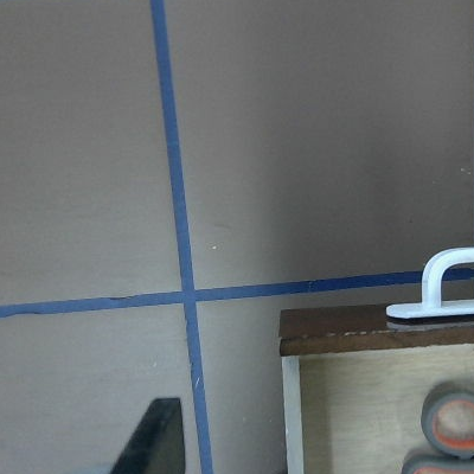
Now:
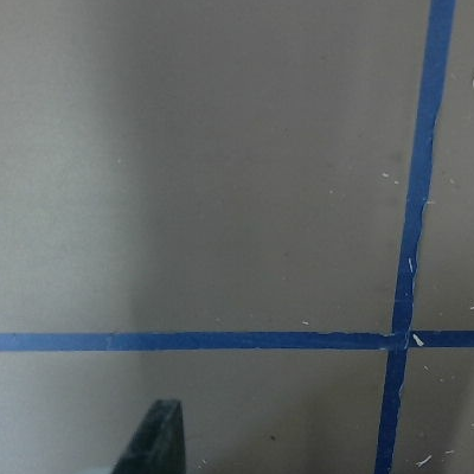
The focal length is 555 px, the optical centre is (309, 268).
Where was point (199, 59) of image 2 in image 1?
[360, 117]
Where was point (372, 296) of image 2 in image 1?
[462, 243]
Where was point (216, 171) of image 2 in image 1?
[369, 176]
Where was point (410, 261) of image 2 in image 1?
out of view
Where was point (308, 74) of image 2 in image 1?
[416, 119]
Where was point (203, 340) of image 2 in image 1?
[364, 281]
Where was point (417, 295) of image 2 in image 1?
out of view
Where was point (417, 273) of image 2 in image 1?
out of view
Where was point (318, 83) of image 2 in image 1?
[421, 123]
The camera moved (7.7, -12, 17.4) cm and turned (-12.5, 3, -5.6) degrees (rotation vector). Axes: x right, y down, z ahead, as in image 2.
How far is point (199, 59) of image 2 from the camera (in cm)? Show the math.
Same point in image 1: (360, 117)
Lens distortion: small
With the camera's turn undone = (360, 117) rotated by (12.5, -3, 5.6) degrees = (356, -17)
Disparity in x = 356 - 199 = 157 px
Pixels from centre = 356 - 309 = 47 px
Depth = (focal length * move right - pixels from centre * move ahead) / disparity = (555 * 7.7 - 47 * 17.4) / 157 = (4273.5 - 817.8) / 157 = 3455.7 / 157 = 22.0 cm
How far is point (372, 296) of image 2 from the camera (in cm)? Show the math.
Same point in image 1: (462, 243)
Lens distortion: small
With the camera's turn undone = (462, 243) rotated by (12.5, -3, 5.6) degrees = (443, 134)
Disparity in y = 134 - 296 = -162 px
Pixels from centre = 134 - 268 = -134 px
Depth = (focal length * move down - pixels from centre * move ahead) / disparity = (555 * (-12) - (-134) * 17.4) / (-162) = (-6660 - (-2331.6)) / (-162) = -4328.4 / (-162) = 26.7 cm
